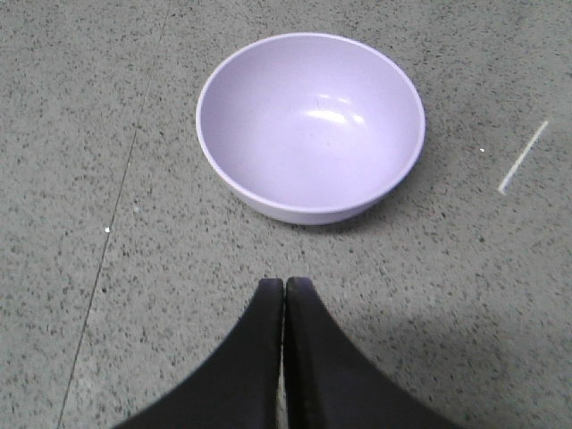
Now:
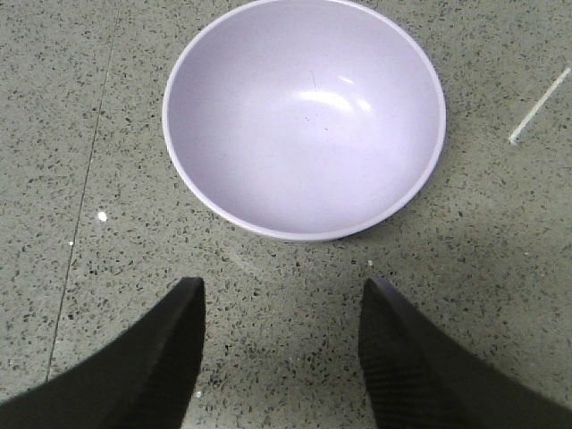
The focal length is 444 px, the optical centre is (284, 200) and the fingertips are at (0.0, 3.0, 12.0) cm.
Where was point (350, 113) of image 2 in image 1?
[348, 130]
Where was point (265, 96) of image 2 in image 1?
[277, 114]
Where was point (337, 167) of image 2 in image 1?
[336, 172]
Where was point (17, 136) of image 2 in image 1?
[66, 143]
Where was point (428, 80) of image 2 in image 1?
[412, 103]
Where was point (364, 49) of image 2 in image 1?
[361, 78]
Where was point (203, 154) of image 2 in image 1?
[226, 153]
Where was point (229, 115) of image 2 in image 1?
[247, 128]
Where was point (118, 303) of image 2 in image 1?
[146, 280]
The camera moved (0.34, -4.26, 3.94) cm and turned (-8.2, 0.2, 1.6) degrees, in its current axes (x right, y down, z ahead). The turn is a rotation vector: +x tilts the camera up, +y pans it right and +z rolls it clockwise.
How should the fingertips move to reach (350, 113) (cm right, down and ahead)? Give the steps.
In image 1: (348, 130)
Lens distortion: small
Corrected for the turn = (348, 130) rotated by (8.2, -0.2, -1.6) degrees = (346, 61)
Disparity in y = 61 − 113 = -52 px
Pixels from centre = 61 − 200 = -139 px
Depth = (focal length × move down − pixels from centre × move ahead) ÷ disparity = (444 × (-4.26) − (-139) × 3.94) ÷ (-52) = (-1891.44 − (-547.66)) ÷ (-52) = -1343.78 ÷ (-52) = 25.8 cm
Right of the camera = (x − centre x) × depth ÷ focal length = (350 − 284) × 25.8 ÷ 444 = 3.8 cm
Down from the camera = (y − centre y) × depth ÷ focal length = (113 − 200) × 25.8 ÷ 444 = -5.1 cm
From the fingertips = (right, down, depth) − fingertips = (3.8, -5.1, 25.8) − (0.0, 3.0, 12.0) = (3.8, -8.1, 13.8) cm
Would the fingertips close on that exact spot? no
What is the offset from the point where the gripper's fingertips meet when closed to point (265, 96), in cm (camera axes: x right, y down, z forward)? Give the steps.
In image 1: (277, 114)
Lens distortion: small
Corrected for the turn = (277, 114) rotated by (8.2, -0.2, -1.6) degrees = (272, 46)
Disparity in y = 46 − 96 = -50 px
Pixels from centre = 46 − 200 = -154 px
Depth = (focal length × move down − pixels from centre × move ahead) ÷ disparity = (444 × (-4.26) − (-154) × 3.94) ÷ (-50) = (-1891.44 − (-606.76)) ÷ (-50) = -1284.68 ÷ (-50) = 25.7 cm
Right of the camera = (x − centre x) × depth ÷ focal length = (265 − 284) × 25.7 ÷ 444 = -1.1 cm
Down from the camera = (y − centre y) × depth ÷ focal length = (96 − 200) × 25.7 ÷ 444 = -6.0 cm
From the fingertips = (right, down, depth) − fingertips = (-1.1, -6.0, 25.7) − (0.0, 3.0, 12.0) = (-1.1, -9.0, 13.7) cm
Would the fingertips close on that exact spot? no
